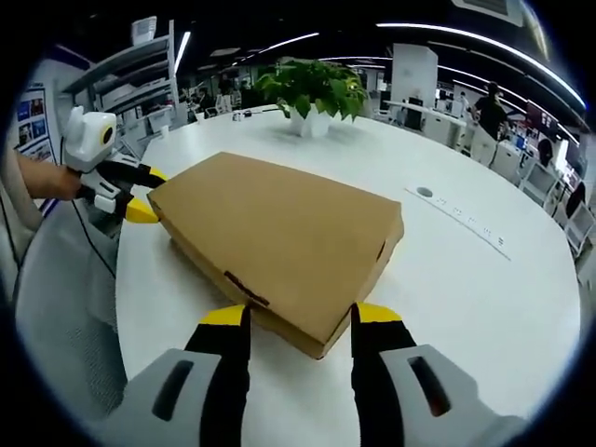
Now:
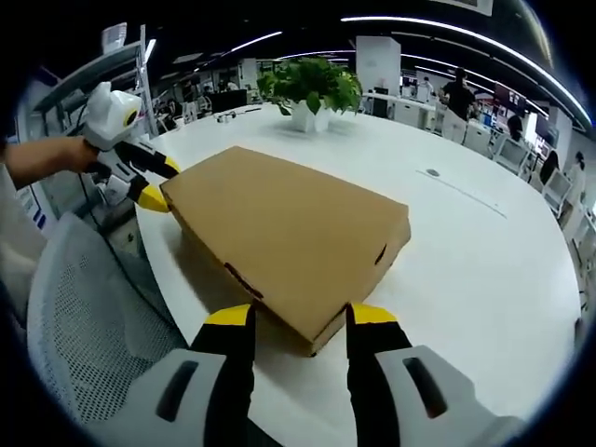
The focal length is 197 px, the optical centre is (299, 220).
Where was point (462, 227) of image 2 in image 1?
[431, 269]
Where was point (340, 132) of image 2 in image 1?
[341, 138]
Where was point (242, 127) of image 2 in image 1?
[249, 127]
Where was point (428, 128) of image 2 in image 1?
[458, 144]
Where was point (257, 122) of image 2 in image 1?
[265, 123]
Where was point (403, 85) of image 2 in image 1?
[439, 98]
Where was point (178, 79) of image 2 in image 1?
[216, 71]
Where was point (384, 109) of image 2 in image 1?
[417, 121]
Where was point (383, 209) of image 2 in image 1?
[231, 235]
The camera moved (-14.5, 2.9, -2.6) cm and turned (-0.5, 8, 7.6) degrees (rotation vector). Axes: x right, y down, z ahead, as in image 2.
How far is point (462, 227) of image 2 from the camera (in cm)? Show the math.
In image 1: (431, 269)
Lens distortion: too large to triangulate
Depth ~ 26.9 cm
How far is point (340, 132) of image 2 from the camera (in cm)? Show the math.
In image 1: (341, 138)
Lens distortion: too large to triangulate
Depth ~ 66.8 cm
